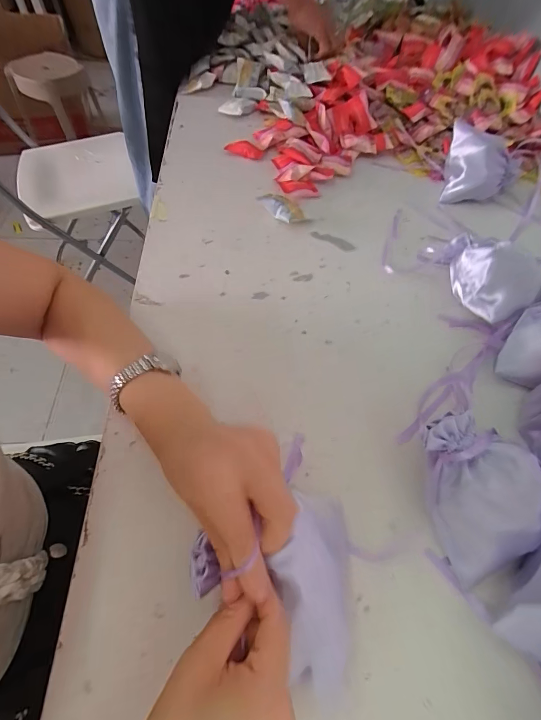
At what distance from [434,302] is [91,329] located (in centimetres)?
38.2

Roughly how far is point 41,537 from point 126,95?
0.94 m

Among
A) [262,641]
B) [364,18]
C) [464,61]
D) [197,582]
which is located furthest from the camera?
[364,18]

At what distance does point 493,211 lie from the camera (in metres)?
0.53

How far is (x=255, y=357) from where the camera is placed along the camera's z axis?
0.37 metres

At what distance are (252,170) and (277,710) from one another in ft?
2.05

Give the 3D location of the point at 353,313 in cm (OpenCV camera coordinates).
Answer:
(10.0, -5.7, 41.4)

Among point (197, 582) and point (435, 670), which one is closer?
point (197, 582)

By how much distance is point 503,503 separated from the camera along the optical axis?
10.18 inches

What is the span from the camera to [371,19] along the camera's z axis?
764 millimetres

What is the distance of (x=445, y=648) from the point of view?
25.1 centimetres

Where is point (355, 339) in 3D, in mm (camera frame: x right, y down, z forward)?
(98, -24, 397)

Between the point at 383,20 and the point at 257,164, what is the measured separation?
543 millimetres

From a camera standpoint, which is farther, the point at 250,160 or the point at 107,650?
the point at 250,160

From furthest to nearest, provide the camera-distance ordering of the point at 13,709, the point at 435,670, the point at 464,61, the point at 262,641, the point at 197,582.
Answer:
the point at 464,61 > the point at 13,709 > the point at 435,670 > the point at 197,582 > the point at 262,641

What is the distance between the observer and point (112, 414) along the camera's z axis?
1.067 feet

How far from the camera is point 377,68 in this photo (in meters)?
0.69

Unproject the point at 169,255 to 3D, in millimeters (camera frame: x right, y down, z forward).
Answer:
(-132, -137, 446)

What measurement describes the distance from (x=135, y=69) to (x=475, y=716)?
3.359ft

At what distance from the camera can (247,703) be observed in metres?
0.16

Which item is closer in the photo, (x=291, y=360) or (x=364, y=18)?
(x=291, y=360)

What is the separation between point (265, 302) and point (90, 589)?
0.32 m

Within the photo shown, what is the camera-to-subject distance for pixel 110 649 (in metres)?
0.24
